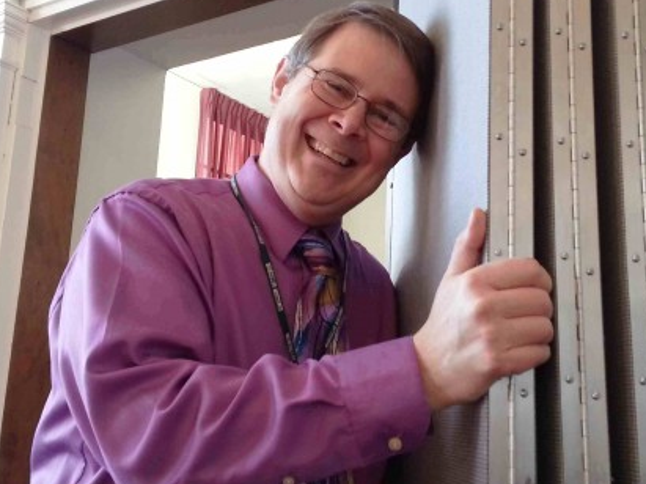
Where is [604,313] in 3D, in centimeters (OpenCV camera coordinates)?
(22, 6, 61)

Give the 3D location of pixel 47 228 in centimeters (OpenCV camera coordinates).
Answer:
(-73, -4, 216)

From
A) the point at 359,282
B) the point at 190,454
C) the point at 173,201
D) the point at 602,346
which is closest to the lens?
the point at 602,346

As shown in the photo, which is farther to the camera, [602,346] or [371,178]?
[371,178]

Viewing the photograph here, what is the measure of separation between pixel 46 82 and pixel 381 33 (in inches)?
59.0

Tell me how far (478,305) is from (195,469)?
295 mm

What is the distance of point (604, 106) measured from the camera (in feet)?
2.14

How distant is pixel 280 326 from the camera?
938 mm

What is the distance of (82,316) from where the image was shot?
0.81m

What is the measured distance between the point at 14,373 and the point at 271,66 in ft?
9.67

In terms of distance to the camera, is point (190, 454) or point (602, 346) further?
point (190, 454)

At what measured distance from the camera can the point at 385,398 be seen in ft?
2.29

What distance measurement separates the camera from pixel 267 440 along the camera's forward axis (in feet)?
2.30

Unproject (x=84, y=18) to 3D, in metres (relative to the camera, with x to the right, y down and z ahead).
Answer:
(-0.63, -0.59, 2.11)

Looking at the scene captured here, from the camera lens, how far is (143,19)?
6.73 feet

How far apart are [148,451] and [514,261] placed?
37 cm

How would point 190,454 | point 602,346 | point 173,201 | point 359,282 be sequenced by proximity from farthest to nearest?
1. point 359,282
2. point 173,201
3. point 190,454
4. point 602,346

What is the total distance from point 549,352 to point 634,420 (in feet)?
0.27

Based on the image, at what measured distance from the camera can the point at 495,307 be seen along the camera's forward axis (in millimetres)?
621

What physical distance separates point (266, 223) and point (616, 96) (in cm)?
50

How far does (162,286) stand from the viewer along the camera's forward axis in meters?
0.82

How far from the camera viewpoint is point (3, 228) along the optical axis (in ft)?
6.87

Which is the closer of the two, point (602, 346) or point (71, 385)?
point (602, 346)
